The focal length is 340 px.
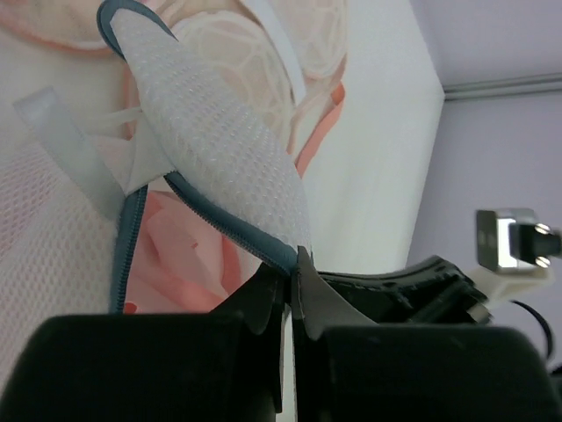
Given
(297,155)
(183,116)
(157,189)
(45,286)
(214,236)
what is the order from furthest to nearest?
(297,155), (214,236), (157,189), (45,286), (183,116)

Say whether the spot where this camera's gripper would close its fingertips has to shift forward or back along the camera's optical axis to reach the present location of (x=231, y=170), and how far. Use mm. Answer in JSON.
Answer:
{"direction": "back", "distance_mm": 28}

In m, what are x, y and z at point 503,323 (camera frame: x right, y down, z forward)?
(0.389, 0.200, 0.605)

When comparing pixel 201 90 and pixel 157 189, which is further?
pixel 157 189

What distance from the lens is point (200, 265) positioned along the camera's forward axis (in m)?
0.282

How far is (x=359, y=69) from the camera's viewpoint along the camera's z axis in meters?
0.484

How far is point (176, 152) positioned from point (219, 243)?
18.3 cm

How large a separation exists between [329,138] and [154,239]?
0.269m

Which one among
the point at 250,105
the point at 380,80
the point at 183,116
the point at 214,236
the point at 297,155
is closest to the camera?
the point at 183,116

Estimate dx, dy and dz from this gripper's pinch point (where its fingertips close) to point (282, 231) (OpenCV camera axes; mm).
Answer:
(-2, -12, -31)

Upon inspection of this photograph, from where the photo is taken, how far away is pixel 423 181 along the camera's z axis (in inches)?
29.21

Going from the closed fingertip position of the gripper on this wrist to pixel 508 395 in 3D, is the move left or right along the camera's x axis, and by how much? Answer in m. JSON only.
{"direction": "right", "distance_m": 0.018}

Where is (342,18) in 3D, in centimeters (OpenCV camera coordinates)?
(6.8, -23.2, 40.7)

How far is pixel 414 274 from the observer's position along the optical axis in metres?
0.227

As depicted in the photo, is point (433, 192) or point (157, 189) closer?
point (157, 189)

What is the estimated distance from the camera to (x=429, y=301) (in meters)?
0.206

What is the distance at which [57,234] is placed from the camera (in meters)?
0.153

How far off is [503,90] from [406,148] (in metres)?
0.311

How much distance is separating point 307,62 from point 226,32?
110 mm

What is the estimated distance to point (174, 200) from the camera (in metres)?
0.271

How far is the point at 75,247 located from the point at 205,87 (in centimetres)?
9.1

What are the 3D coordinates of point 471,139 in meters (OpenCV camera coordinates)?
(0.417, -0.162, 0.764)

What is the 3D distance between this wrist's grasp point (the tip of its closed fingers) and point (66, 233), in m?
0.100

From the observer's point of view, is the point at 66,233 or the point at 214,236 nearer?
the point at 66,233

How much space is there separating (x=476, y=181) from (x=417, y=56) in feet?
0.945

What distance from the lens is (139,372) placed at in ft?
0.101

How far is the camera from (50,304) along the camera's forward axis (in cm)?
14.7
